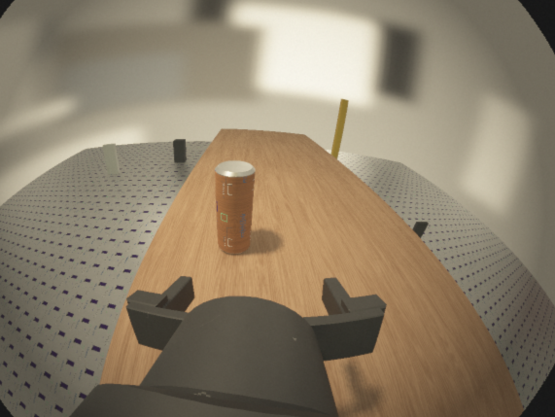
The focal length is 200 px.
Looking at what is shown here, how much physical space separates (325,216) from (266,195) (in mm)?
146

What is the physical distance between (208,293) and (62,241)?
2.060 metres

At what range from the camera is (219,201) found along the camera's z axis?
260 millimetres

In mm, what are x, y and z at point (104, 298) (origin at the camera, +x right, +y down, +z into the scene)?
(-1073, 571, 855)

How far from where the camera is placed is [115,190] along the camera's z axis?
1975 millimetres

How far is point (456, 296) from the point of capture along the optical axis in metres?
0.250

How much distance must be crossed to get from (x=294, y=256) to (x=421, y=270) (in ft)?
0.830

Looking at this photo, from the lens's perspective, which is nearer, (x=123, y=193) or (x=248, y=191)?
(x=248, y=191)

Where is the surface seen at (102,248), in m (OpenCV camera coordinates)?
(-1.404, 0.324, 1.189)

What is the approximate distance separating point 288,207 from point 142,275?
12.58 inches

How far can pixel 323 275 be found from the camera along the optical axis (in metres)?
0.289

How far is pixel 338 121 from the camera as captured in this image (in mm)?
1925

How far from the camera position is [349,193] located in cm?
55.9

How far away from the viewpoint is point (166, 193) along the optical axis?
204.5 cm

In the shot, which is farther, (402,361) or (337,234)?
(337,234)

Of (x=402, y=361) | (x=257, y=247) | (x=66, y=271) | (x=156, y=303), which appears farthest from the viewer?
(x=66, y=271)

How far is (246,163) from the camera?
0.268 meters
